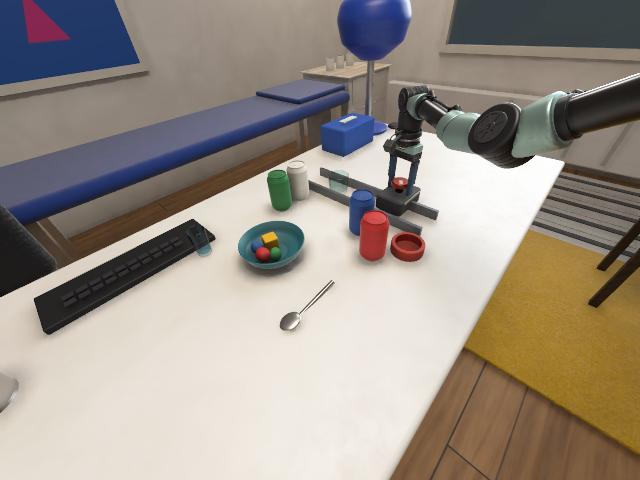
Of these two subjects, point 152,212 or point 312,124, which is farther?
point 312,124

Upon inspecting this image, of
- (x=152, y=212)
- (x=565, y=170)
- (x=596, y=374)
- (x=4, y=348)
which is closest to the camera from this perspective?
(x=4, y=348)

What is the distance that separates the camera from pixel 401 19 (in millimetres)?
1005

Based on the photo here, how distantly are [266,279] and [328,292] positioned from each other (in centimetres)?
15.6

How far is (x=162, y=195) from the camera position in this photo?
8.046ft

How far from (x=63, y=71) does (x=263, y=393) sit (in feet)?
7.60

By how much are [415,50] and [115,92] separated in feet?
9.04

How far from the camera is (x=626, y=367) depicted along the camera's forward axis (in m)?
1.14

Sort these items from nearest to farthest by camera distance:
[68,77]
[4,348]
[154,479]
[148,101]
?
[154,479]
[4,348]
[68,77]
[148,101]

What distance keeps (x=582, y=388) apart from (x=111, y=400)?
1.58 metres

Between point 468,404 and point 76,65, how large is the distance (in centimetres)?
282.3

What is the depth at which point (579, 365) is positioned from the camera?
115.6 cm

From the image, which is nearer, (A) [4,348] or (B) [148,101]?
(A) [4,348]

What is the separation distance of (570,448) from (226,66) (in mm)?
3190

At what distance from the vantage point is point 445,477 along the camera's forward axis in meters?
0.93

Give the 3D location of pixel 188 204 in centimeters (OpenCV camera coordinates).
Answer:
(-113.9, -30.7, 234.9)

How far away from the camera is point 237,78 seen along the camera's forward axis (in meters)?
2.51

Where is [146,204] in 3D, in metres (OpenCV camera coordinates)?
(-1.526, -0.312, 2.385)

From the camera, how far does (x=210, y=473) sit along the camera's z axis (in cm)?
38.5

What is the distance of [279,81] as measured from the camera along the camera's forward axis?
2842 millimetres

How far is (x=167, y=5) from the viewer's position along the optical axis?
1.93 m

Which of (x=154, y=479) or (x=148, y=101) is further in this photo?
(x=148, y=101)

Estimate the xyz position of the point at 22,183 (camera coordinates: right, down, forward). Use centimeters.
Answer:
(-124.6, -23.7, 113.6)
